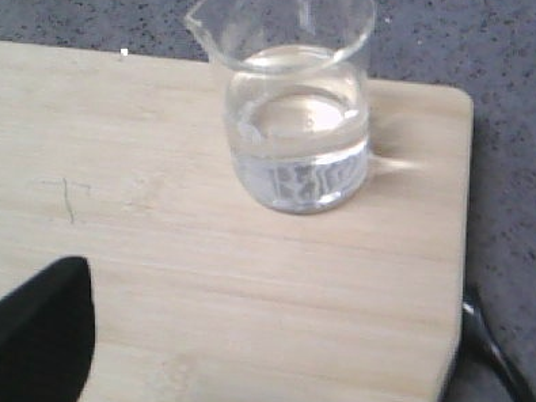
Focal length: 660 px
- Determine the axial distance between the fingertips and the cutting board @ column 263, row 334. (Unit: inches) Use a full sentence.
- The axial distance from the jaws to the cutting board is 1.8 inches.
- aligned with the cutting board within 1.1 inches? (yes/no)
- no
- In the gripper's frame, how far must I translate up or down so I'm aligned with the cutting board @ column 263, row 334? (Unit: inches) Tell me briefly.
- Shift 1.7 inches down.
